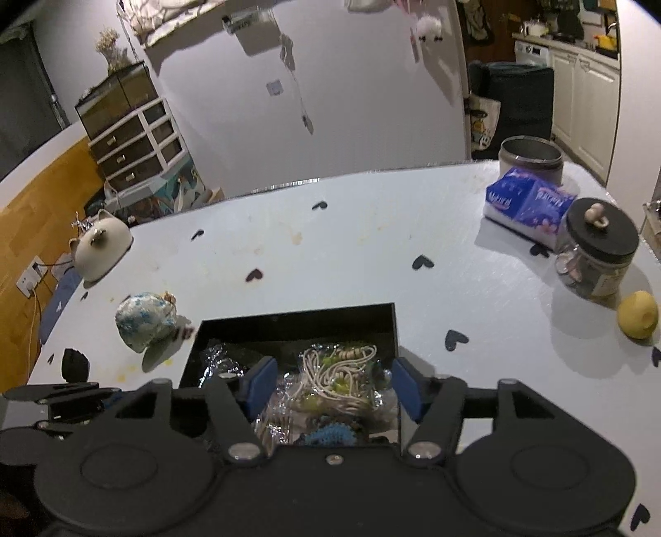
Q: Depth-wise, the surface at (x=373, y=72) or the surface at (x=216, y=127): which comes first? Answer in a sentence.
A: It's the surface at (x=373, y=72).
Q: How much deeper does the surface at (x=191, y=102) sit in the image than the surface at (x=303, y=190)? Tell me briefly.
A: Estimated 0.423m.
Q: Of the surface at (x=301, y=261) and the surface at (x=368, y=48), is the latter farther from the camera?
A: Yes
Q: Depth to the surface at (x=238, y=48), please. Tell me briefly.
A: About 0.836m from the camera.
